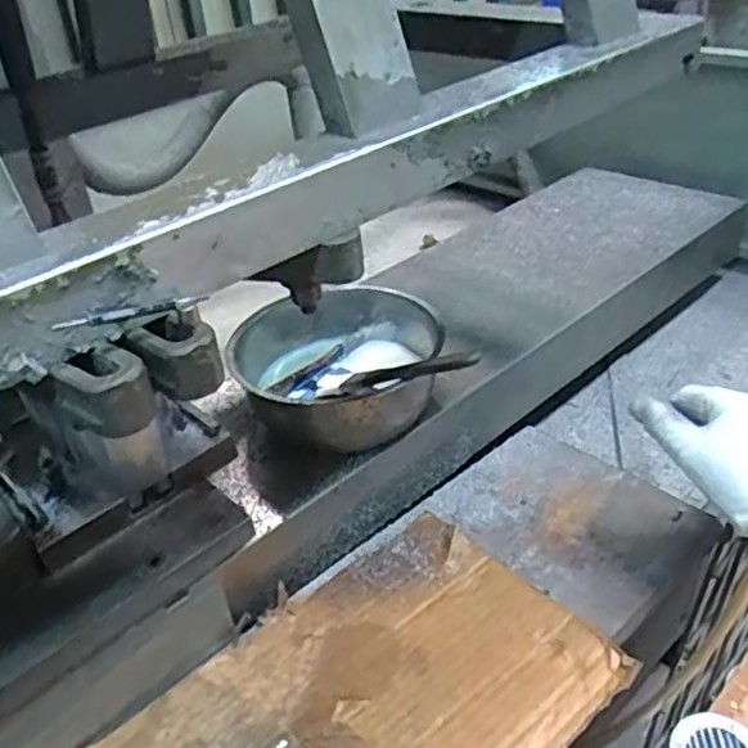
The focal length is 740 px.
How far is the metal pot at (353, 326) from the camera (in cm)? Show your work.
Opposite edges: (224, 349), (441, 349)
Real size parallel to the image plane ≈ 19.8 cm
Size in the image = 441 - 224 = 217 px
Depth = focal length * real size / size in the image = 740 * 19.8 / 217 = 67.5 cm
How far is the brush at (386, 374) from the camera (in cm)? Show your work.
Opposite edges: (283, 395), (473, 352)
Real size parallel to the image plane ≈ 16.4 cm
Size in the image = sqrt((473 - 283)^2 + (395 - 352)^2) = 195 px
Depth = focal length * real size / size in the image = 740 * 16.4 / 195 = 62.2 cm
